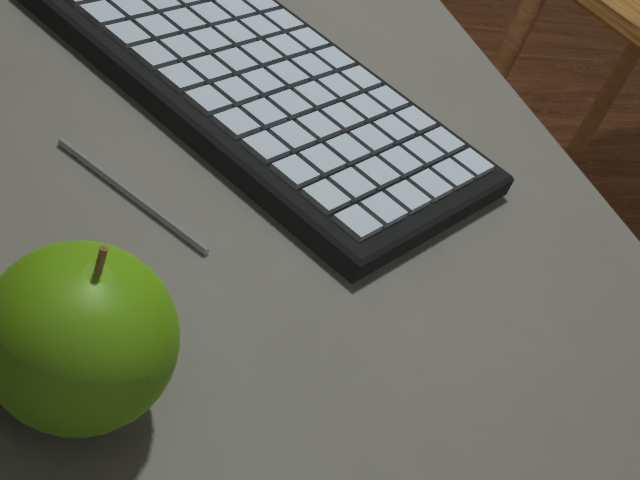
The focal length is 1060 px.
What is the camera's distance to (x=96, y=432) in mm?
325

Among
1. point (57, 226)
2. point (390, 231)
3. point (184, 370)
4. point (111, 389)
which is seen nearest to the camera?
point (111, 389)

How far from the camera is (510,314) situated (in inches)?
18.39

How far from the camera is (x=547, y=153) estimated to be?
0.587 m

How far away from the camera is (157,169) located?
1.519ft

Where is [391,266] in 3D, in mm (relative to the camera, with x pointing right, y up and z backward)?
(31, -12, -465)

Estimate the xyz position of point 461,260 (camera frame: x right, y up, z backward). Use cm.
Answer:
(6.5, -0.9, -48.5)

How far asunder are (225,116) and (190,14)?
0.087 metres

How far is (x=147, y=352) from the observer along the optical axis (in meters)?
0.318

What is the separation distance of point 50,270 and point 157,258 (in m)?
0.105

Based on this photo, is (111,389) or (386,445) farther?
(386,445)

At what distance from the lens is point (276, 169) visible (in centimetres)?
46.4

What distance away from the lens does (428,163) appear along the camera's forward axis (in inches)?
20.02

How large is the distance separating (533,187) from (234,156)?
174mm

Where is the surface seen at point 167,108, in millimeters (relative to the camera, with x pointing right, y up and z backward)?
(-69, 60, -481)

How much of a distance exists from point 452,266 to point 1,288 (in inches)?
8.82

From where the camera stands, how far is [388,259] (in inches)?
18.10

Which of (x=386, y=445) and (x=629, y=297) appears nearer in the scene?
(x=386, y=445)

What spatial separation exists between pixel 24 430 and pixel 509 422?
0.186 m

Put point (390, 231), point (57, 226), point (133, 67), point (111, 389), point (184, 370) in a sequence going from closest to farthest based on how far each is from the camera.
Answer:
point (111, 389)
point (184, 370)
point (57, 226)
point (390, 231)
point (133, 67)

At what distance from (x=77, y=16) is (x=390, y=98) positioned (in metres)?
0.160

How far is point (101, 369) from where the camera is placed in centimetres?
30.9

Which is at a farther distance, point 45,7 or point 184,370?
point 45,7
